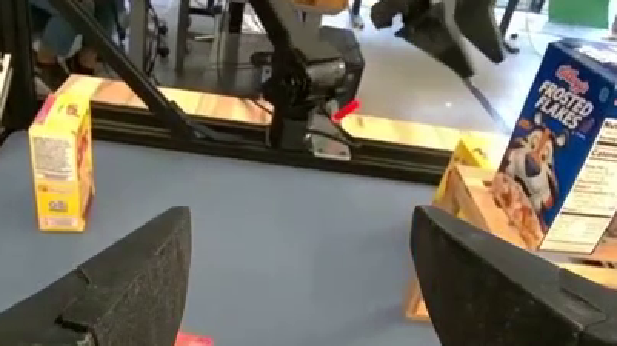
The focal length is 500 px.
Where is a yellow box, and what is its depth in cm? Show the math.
Location: (62, 125)
Opposite edges: (58, 94), (65, 230)
Size in pixels = sqrt((65 - 58)**2 + (230 - 94)**2) = 136 px
True size ~ 13.7 cm
Distance = focal length * true size / size in pixels = 500 * 13.7 / 136 = 50.4 cm
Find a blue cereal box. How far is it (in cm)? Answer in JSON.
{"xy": [602, 102], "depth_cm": 27.7}
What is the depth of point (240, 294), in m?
0.484
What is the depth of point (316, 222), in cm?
59.6
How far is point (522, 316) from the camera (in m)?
0.070
